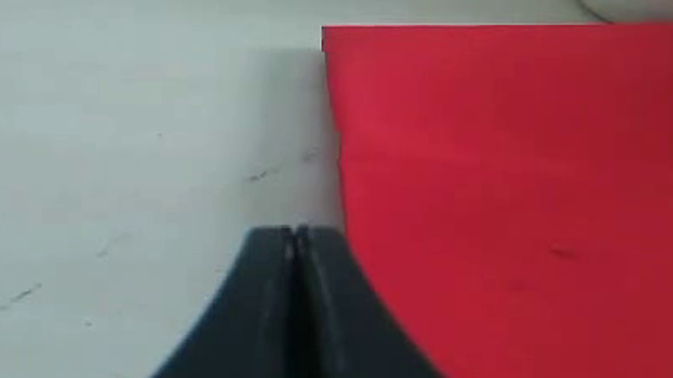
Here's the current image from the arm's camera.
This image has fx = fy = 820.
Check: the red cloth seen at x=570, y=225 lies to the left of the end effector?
Nope.

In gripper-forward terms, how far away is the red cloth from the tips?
7.9 inches.

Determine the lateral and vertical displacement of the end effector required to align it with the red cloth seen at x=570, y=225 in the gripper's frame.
Right by 4.6 inches / down by 4.4 inches.

